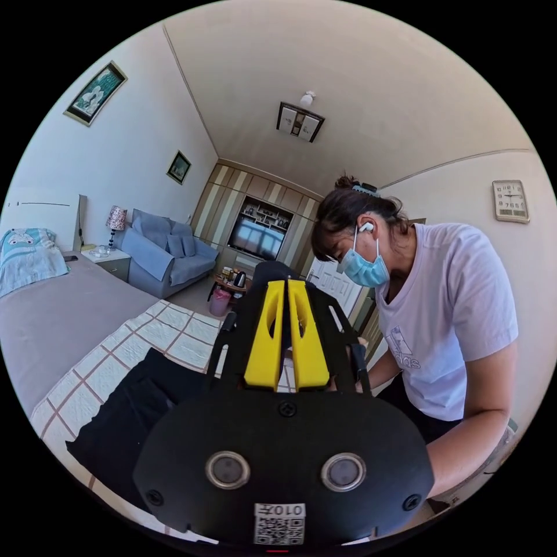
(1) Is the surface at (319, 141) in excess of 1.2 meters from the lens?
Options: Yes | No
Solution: Yes
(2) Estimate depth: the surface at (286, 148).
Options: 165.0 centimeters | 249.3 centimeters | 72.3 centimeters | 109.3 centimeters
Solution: 249.3 centimeters
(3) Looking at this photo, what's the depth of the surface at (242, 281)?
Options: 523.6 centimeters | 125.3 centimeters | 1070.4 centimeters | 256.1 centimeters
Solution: 256.1 centimeters
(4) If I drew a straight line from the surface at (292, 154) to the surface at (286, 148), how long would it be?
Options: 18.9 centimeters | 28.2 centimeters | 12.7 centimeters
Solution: 18.9 centimeters
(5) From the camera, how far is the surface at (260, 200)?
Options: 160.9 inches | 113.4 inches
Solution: 160.9 inches
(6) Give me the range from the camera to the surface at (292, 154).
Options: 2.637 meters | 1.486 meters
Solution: 2.637 meters
